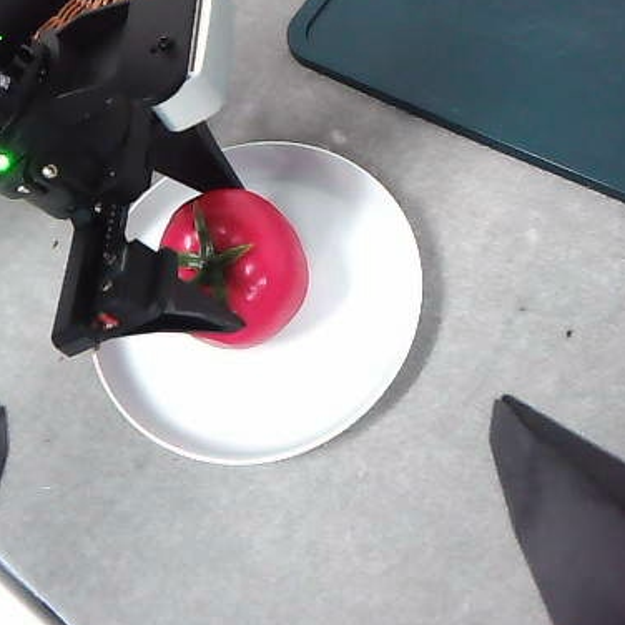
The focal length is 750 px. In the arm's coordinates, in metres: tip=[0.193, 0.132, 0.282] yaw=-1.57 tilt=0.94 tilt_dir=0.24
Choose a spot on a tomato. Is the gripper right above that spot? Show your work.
Tomato: at (253, 268)
Going straight down, the gripper lands at: (417, 589)
Error right in the image ≈ -0.057 m
Error up in the image ≈ 0.135 m
Image right, in the arm's axes = (cos(yaw), sin(yaw)) = (cos(-1.57), sin(-1.57)) = (0.001, -1.000)
Image up, in the arm's axes = (-sin(yaw), cos(yaw)) = (1.000, 0.001)
Move = error right × image right + error up × image up = -0.057 × (0.001, -1.000) + 0.135 × (1.000, 0.001) = (0.135, 0.057) m
Target = tip + move = (0.193, 0.132) + (0.135, 0.057) = (0.328, 0.189) m
Length of the move = √(0.135² + 0.057²) = 0.147 m
Lined up (within 0.02 m)? 0.147 ≥ 0.02, so no
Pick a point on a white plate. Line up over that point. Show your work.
White plate: at (271, 401)
Going straight down, the gripper lands at: (417, 589)
Error right in the image ≈ -0.063 m
Error up in the image ≈ 0.088 m
Image right, in the arm's axes = (cos(yaw), sin(yaw)) = (cos(-1.57), sin(-1.57)) = (0.001, -1.000)
Image up, in the arm's axes = (-sin(yaw), cos(yaw)) = (1.000, 0.001)
Move = error right × image right + error up × image up = -0.063 × (0.001, -1.000) + 0.088 × (1.000, 0.001) = (0.088, 0.063) m
Target = tip + move = (0.193, 0.132) + (0.088, 0.063) = (0.281, 0.195) m
Length of the move = √(0.088² + 0.063²) = 0.108 m
Lined up to begin with (within 0.02 m)? 0.108 ≥ 0.02, so no
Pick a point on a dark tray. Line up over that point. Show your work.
Dark tray: at (595, 52)
Going straight down, the gripper lands at: (417, 589)
Error right in the image ≈ 0.130 m
Error up in the image ≈ 0.273 m
Image right, in the arm's axes = (cos(yaw), sin(yaw)) = (cos(-1.57), sin(-1.57)) = (0.001, -1.000)
Image up, in the arm's axes = (-sin(yaw), cos(yaw)) = (1.000, 0.001)
Move = error right × image right + error up × image up = 0.130 × (0.001, -1.000) + 0.273 × (1.000, 0.001) = (0.273, -0.130) m
Target = tip + move = (0.193, 0.132) + (0.273, -0.130) = (0.466, 0.002) m
Length of the move = √(0.273² + (-0.130)²) = 0.302 m
Lined up to begin with (within 0.02 m)? 0.302 ≥ 0.02, so no
